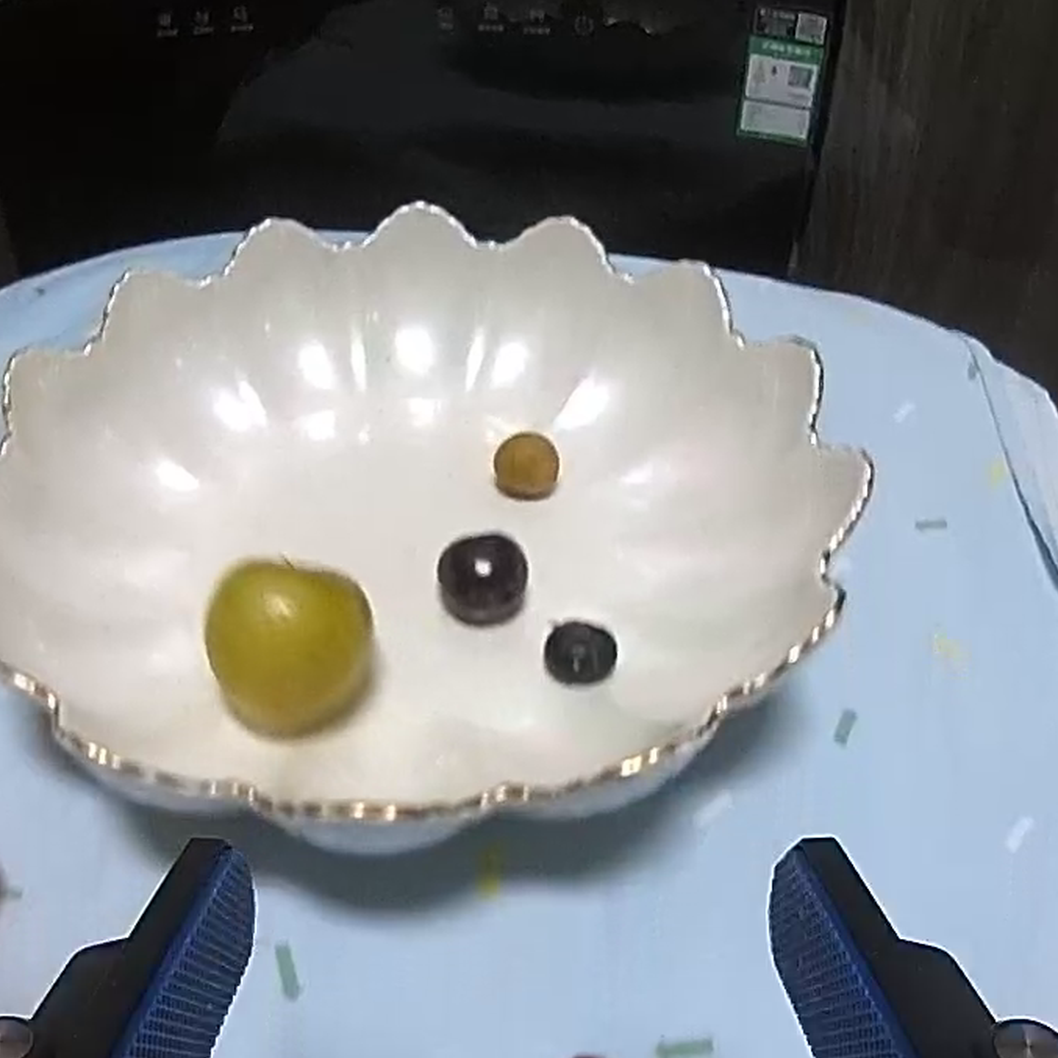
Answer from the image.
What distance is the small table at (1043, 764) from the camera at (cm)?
27.1 cm.
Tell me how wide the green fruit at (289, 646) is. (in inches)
1.9 in.
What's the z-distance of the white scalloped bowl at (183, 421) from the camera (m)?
0.347 m.
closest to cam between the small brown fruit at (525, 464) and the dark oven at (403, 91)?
The small brown fruit.
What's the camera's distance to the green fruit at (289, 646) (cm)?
25.4 cm.
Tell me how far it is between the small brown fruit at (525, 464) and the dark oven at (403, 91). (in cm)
33.9 cm.
